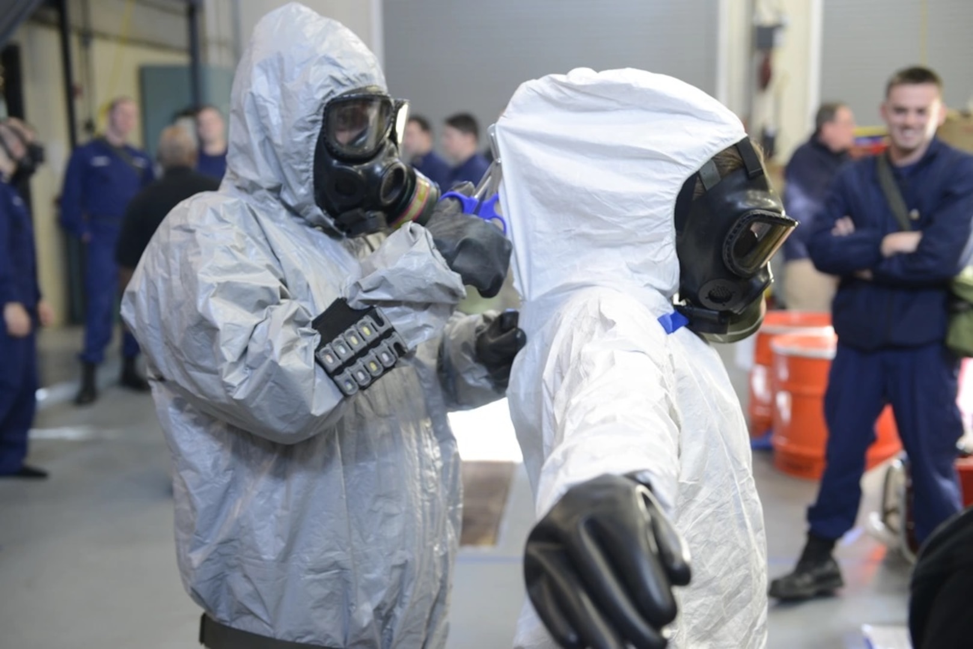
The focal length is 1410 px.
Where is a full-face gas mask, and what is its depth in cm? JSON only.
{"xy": [728, 247], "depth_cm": 196.8}
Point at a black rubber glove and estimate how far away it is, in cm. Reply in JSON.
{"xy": [470, 244], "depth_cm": 208.8}
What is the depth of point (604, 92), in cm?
197.9
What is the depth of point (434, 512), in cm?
226.6
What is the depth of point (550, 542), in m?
1.622
